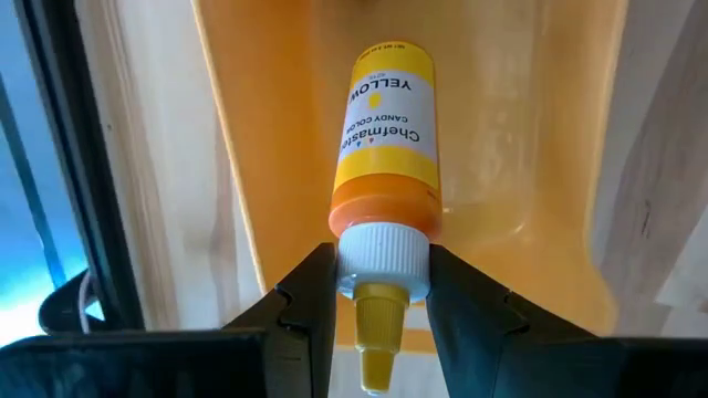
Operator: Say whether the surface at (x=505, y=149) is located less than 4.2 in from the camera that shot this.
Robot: No.
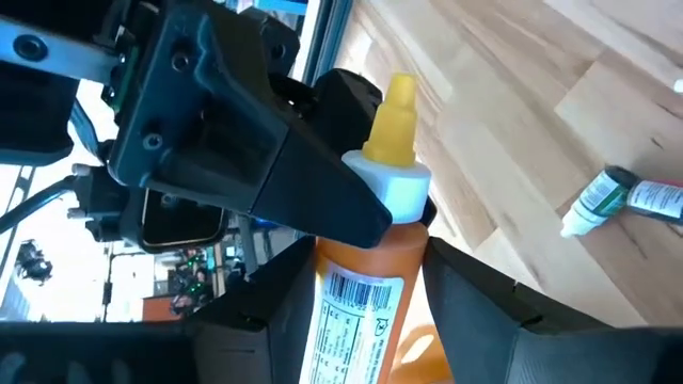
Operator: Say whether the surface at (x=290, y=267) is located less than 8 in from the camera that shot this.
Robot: Yes.
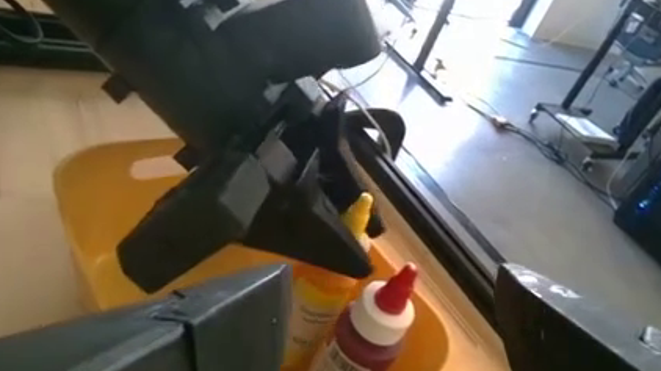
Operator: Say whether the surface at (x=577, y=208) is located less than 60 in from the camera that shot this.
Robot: No.
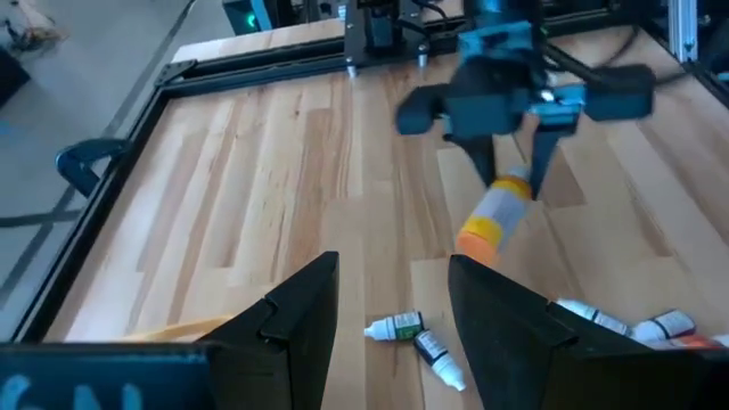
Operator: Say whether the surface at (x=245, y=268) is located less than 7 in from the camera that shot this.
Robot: No.
